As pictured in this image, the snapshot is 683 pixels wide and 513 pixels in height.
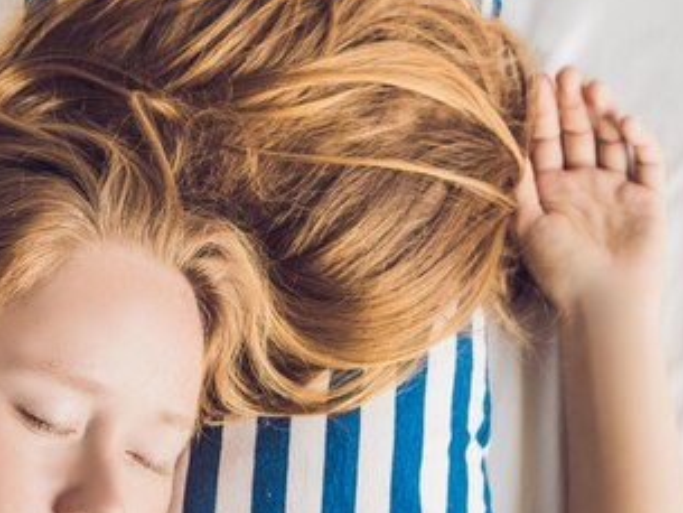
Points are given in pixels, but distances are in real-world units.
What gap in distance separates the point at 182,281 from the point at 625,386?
1.25 ft

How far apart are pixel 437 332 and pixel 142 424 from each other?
288 mm

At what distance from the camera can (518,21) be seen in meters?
1.37

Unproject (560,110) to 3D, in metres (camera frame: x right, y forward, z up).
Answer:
(0.19, 1.32, 0.13)

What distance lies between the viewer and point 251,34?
1.20m

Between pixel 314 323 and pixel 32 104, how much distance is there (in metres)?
0.28

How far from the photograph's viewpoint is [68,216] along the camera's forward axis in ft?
3.56

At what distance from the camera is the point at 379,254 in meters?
1.20

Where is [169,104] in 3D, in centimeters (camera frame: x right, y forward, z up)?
(-13, 116, 12)

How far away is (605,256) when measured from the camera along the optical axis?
1.28 m

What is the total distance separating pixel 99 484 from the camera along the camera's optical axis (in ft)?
3.30

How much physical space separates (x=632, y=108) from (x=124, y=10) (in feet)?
1.50

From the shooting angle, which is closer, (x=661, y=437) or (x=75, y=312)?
(x=75, y=312)

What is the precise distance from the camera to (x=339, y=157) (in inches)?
46.8

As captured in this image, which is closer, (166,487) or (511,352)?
(166,487)

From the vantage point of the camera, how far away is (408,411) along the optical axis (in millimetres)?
1208

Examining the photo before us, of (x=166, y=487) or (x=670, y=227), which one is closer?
(x=166, y=487)

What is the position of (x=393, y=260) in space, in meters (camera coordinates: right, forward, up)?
(0.04, 1.21, 0.00)

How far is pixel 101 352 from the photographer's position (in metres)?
1.02

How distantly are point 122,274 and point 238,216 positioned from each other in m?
0.14

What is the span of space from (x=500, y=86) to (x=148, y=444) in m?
0.46
